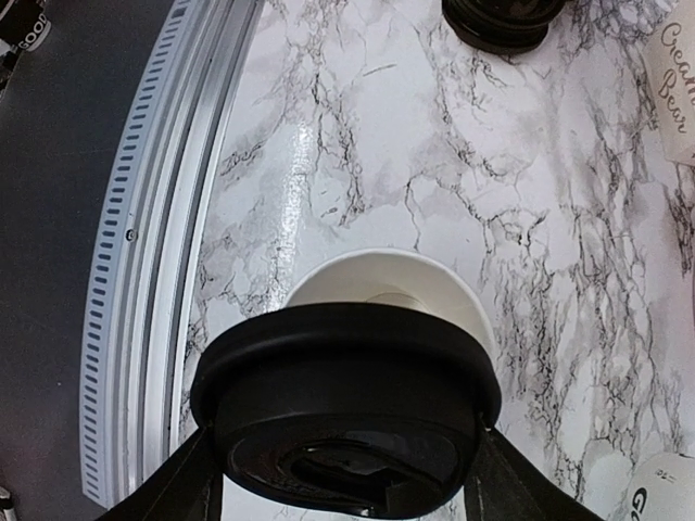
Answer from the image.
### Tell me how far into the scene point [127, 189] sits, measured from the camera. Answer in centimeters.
Close to 30.6 cm.

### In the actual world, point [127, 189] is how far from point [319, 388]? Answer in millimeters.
About 316 mm, straight-line.

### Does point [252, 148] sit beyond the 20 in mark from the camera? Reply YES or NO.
NO

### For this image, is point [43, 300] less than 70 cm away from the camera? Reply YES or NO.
YES

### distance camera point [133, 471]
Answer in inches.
The camera is 10.6 in from point [133, 471].

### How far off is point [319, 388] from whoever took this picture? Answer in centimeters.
I'd estimate 7.1 cm.

